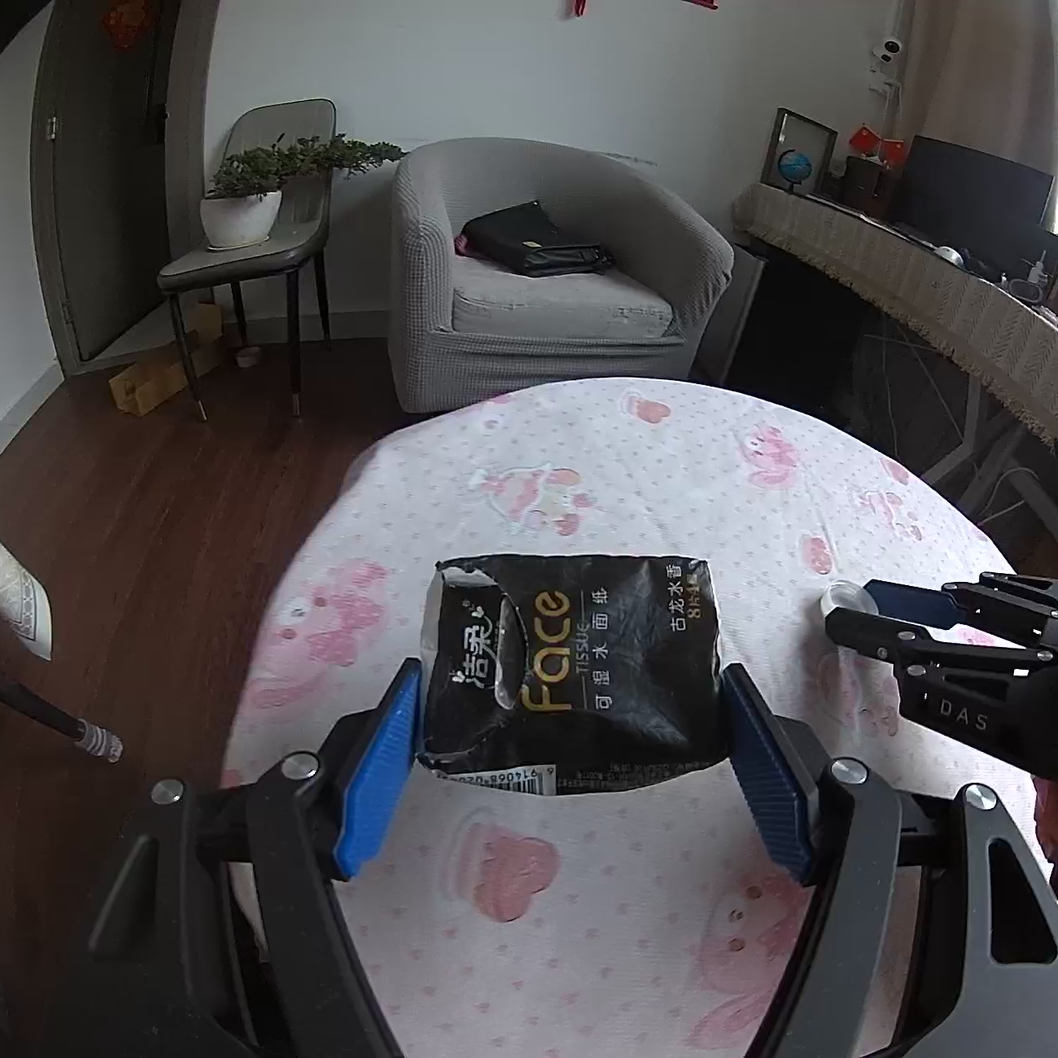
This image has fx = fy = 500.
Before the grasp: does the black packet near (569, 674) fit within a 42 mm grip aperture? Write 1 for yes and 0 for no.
0
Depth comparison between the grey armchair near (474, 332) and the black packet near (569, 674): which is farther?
the grey armchair
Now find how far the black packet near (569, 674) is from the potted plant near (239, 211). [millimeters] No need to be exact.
1303 mm
